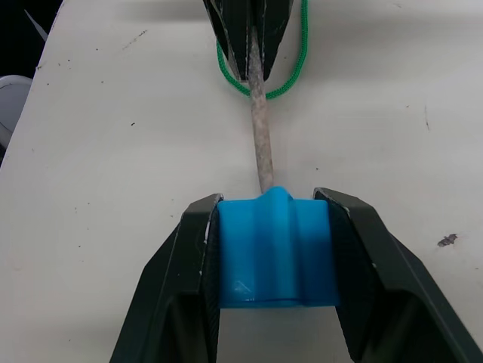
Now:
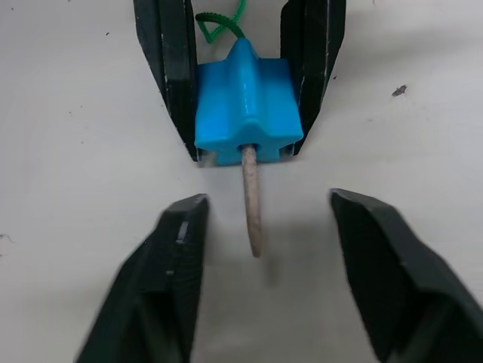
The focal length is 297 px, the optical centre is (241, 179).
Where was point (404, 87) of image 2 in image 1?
[454, 236]
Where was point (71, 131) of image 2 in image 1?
[72, 225]
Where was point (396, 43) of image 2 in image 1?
[449, 177]
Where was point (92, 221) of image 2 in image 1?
[68, 340]
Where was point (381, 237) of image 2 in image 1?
on the gripper
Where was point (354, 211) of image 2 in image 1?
on the gripper
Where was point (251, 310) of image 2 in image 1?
out of view
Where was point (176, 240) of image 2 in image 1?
on the gripper
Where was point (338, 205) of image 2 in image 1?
on the gripper
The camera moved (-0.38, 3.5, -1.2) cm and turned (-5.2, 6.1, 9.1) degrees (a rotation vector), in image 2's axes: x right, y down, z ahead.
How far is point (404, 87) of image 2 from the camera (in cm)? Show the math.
In image 1: (454, 236)
Lens distortion: small
With the camera's turn undone = (454, 236) rotated by (5.2, -6.1, -9.1) degrees = (412, 176)
Disparity in y = 176 − 87 = 89 px
Pixels from centre = 176 − 179 = -3 px
Depth = (focal length × move down − pixels from centre × move ahead) / disparity = (297 × 3.5 − (-3) × (-1.2)) / 89 = (1039.5 − 3.6) / 89 = 1035.9 / 89 = 11.6 cm
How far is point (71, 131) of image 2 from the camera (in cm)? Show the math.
In image 1: (72, 225)
Lens distortion: small
With the camera's turn undone = (72, 225) rotated by (5.2, -6.1, -9.1) degrees = (38, 230)
Disparity in y = 230 − 131 = 99 px
Pixels from centre = 230 − 179 = 51 px
Depth = (focal length × move down − pixels from centre × move ahead) / disparity = (297 × 3.5 − 51 × (-1.2)) / 99 = (1039.5 − (-61.2)) / 99 = 1100.7 / 99 = 11.1 cm
